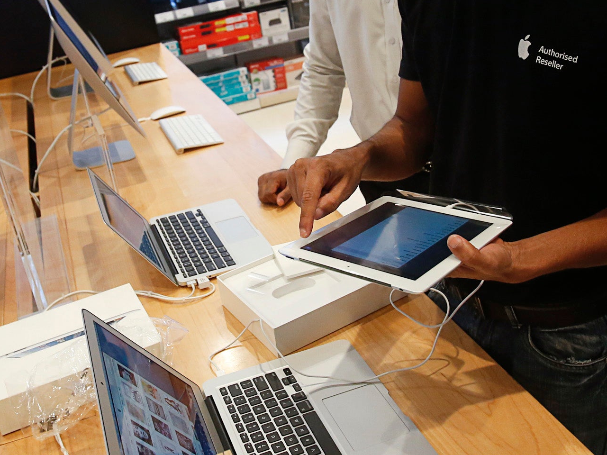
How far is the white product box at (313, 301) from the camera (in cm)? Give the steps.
Edges: (221, 277), (387, 305)
Physical size ~ 30.0 cm
Apparent size = sqrt((387 - 221)**2 + (305 - 277)**2) = 168 px
Focal length ~ 720 px
Depth = focal length * physical size / apparent size = 720 * 30.0 / 168 = 128.6 cm
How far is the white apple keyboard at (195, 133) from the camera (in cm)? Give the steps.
Edges: (158, 123), (223, 141)
Physical size ~ 23.0 cm
Apparent size = sqrt((223 - 158)**2 + (141 - 123)**2) = 67 px
Depth = focal length * physical size / apparent size = 720 * 23.0 / 67 = 247.2 cm
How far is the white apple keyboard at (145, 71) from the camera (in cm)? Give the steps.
Edges: (123, 67), (167, 75)
Physical size ~ 20.9 cm
Apparent size = sqrt((167 - 123)**2 + (75 - 67)**2) = 45 px
Depth = focal length * physical size / apparent size = 720 * 20.9 / 45 = 334.4 cm
